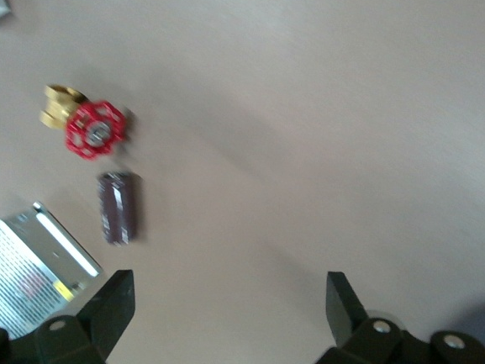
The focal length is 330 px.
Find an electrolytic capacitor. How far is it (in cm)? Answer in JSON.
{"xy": [118, 208], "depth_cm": 29.1}
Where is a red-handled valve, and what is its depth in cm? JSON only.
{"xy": [88, 126], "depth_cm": 25.4}
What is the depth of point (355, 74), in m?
0.240
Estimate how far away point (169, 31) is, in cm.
26.5
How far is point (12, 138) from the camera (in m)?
0.328
